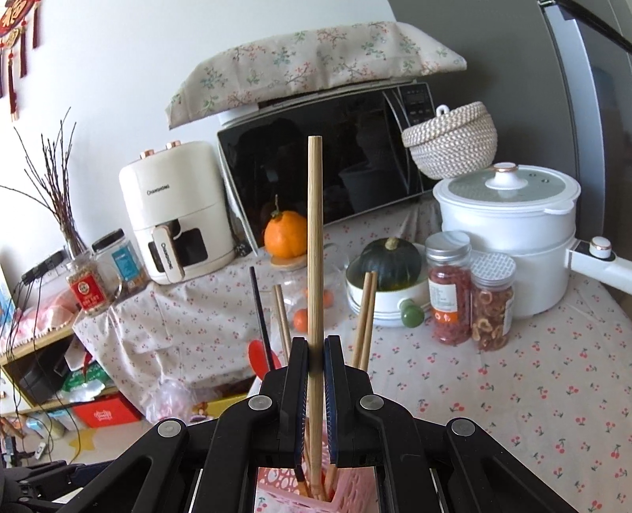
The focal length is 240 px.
How much distance separates the camera from point (x=288, y=21)? -> roughly 65.3cm
What's the z-distance of point (x=196, y=353) from the camera? -> roughly 63.0cm
What distance separates point (x=159, y=101) from point (x=288, y=21)? -> roughly 45.2cm
Need depth of point (x=111, y=423) from the camera. -> roughly 72.2cm
Quick one: depth of point (x=510, y=206)? -> roughly 28.4cm
Depth estimate for point (x=159, y=101), please. -> roughly 65.6cm
Give me the depth of point (x=89, y=315). -> roughly 55.3cm
